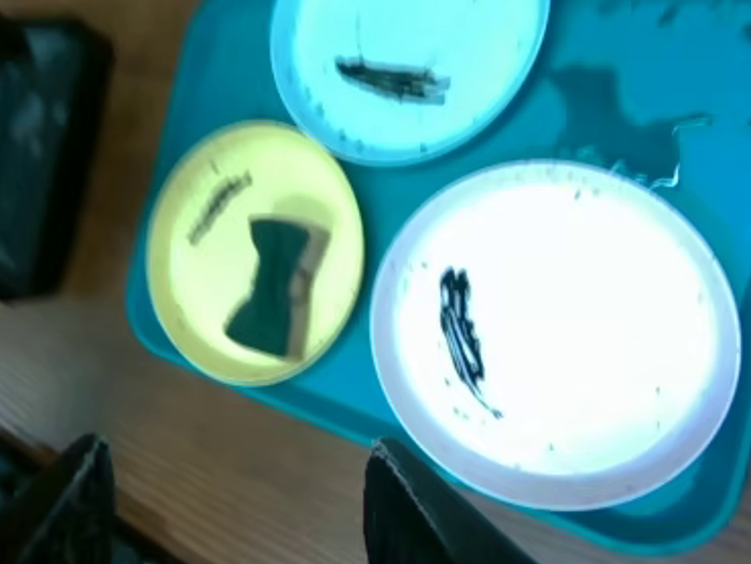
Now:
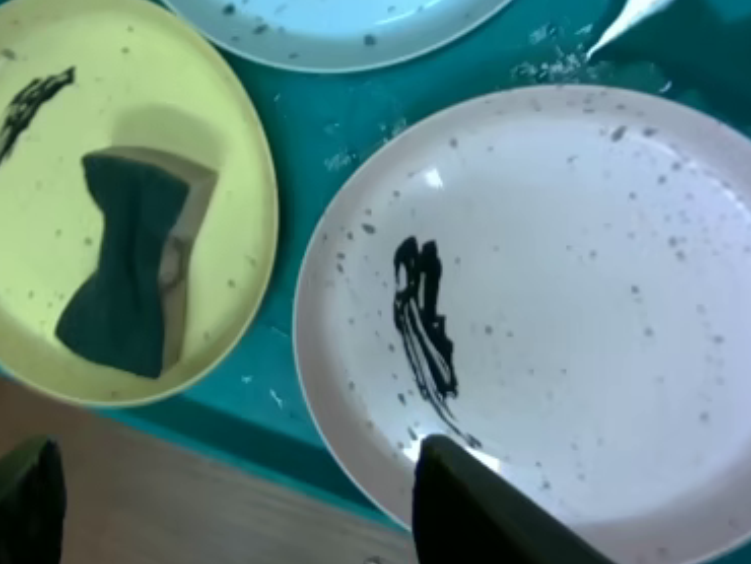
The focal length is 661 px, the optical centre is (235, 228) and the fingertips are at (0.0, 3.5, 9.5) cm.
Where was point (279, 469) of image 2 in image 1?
[362, 435]
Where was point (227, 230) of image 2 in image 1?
[335, 270]
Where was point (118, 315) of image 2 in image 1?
[262, 314]
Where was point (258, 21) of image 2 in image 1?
[359, 143]
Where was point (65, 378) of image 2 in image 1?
[227, 365]
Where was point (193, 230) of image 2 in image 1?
[314, 268]
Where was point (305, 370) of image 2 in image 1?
[380, 362]
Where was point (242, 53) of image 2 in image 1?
[347, 159]
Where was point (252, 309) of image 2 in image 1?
[346, 318]
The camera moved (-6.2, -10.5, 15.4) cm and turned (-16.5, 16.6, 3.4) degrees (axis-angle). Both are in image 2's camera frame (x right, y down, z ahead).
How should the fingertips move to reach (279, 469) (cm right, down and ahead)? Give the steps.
Match in image 1: (362, 435)
Lens distortion: small
Corrected for the turn = (362, 435) rotated by (16.5, -16.6, -3.4) degrees = (172, 234)
Shift in y = 234 - 469 = -235 px
Pixels from centre = 234 - 228 = 6 px
Depth = (focal length * move down - pixels from centre * move ahead) / shift = (661 * (-10.5) - 6 * 15.4) / (-235) = (-6940.5 - 92.4) / (-235) = -7032.9 / (-235) = 29.9 cm
Right of the camera = (x - centre x) * depth / focal length = (279 - 235) * 29.9 / 661 = 2.0 cm
Down from the camera = (y - centre y) * depth / focal length = (469 - 228) * 29.9 / 661 = 10.9 cm
From the fingertips = (right, down, depth) - fingertips = (2.0, 10.9, 29.9) - (0.0, 3.5, 9.5) = (2.0, 7.4, 20.4) cm
If I closed now, would that point be between the fingertips? no
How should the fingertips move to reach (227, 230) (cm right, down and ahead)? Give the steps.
Match in image 1: (335, 270)
Lens distortion: small
Corrected for the turn = (335, 270) rotated by (16.5, -16.6, -3.4) degrees = (137, 75)
Shift in y = 75 - 230 = -155 px
Pixels from centre = 75 - 228 = -153 px
Depth = (focal length * move down - pixels from centre * move ahead) / shift = (661 * (-10.5) - (-153) * 15.4) / (-155) = (-6940.5 - (-2356.2)) / (-155) = -4584.3 / (-155) = 29.6 cm
Right of the camera = (x - centre x) * depth / focal length = (227 - 235) * 29.6 / 661 = -0.4 cm
Down from the camera = (y - centre y) * depth / focal length = (230 - 228) * 29.6 / 661 = 0.1 cm
From the fingertips = (right, down, depth) - fingertips = (-0.4, 0.1, 29.6) - (0.0, 3.5, 9.5) = (-0.4, -3.4, 20.1) cm
If I closed now, would that point be between the fingertips? no
